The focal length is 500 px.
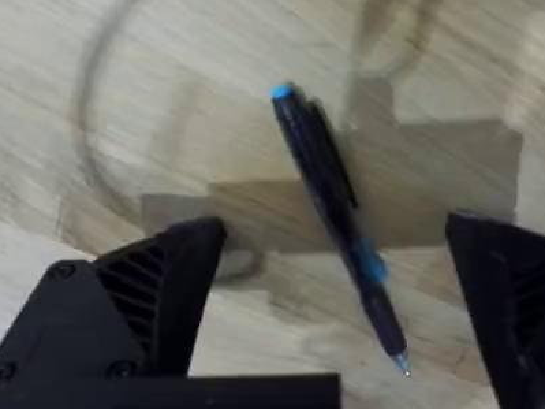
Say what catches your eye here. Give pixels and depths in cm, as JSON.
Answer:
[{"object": "table", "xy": [11, 116], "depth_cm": 19.7}]

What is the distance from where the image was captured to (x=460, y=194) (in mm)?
198

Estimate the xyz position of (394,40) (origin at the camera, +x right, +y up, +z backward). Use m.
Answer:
(0.043, 0.059, -0.174)

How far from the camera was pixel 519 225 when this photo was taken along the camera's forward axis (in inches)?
7.94

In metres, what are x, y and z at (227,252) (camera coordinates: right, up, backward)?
(-0.019, -0.020, -0.216)

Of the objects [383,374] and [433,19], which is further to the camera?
[383,374]

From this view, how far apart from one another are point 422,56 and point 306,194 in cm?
6.9

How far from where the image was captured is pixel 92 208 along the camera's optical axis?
0.211 metres

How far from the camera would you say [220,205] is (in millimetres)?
207

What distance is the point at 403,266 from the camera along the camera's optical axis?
0.214m

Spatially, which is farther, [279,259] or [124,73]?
[279,259]

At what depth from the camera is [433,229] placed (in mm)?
205

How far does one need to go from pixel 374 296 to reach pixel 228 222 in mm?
69

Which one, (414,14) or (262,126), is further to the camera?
(262,126)

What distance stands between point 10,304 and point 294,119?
15.3 centimetres

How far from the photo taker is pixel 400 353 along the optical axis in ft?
0.736

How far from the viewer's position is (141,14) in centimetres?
17.7

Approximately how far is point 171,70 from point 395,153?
0.089 m
